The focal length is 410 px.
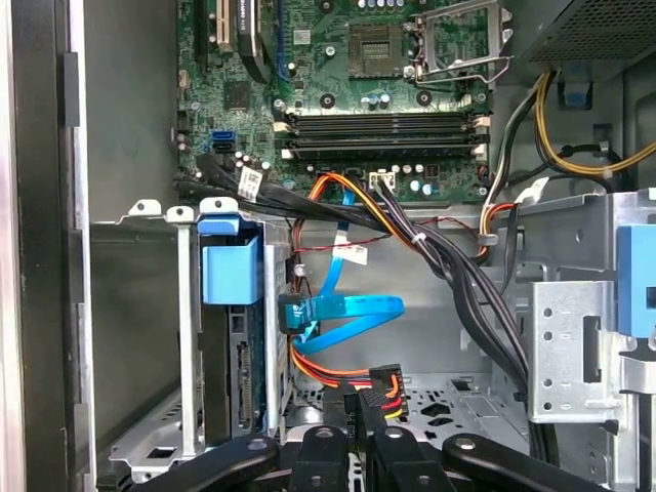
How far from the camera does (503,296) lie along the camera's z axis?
255mm

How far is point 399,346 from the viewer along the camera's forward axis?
13.24 inches

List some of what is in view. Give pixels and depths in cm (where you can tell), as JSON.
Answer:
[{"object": "disk", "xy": [242, 383], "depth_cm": 18.9}, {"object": "black power connector", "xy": [386, 390]}, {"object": "cage", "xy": [132, 337], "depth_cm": 25.0}, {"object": "blue data cable", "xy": [349, 309]}]

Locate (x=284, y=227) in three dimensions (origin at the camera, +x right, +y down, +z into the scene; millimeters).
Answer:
(-25, -15, 252)

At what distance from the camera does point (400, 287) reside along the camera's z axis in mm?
336

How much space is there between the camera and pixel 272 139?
0.32 m

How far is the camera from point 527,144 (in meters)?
0.32

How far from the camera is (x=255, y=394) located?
0.636ft

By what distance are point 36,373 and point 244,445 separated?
119 millimetres

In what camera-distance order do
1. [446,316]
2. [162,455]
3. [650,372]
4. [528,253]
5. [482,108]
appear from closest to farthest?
1. [650,372]
2. [162,455]
3. [528,253]
4. [482,108]
5. [446,316]

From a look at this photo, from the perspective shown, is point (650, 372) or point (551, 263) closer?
point (650, 372)

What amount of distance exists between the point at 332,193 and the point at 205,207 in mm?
131

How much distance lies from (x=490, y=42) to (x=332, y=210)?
17.1 centimetres

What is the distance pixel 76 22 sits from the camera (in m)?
0.17

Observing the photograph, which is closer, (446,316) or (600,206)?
(600,206)

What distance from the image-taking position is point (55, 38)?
168 mm

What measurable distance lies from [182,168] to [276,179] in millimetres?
73

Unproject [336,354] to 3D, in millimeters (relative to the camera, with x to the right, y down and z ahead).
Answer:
(9, 86, 338)
